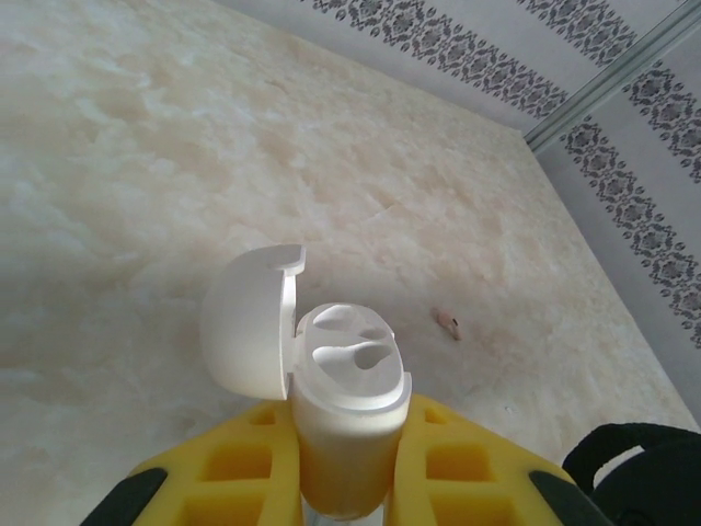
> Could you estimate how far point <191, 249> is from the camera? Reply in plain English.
That's 297 mm.
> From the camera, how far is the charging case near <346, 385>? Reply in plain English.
Maybe 72 mm.
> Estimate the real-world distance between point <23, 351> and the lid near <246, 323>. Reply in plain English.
Around 206 mm, point to point.
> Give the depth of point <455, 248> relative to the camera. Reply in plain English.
Maybe 496 mm.
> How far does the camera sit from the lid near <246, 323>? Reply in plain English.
Around 68 mm.
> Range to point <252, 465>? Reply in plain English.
71 mm, roughly.
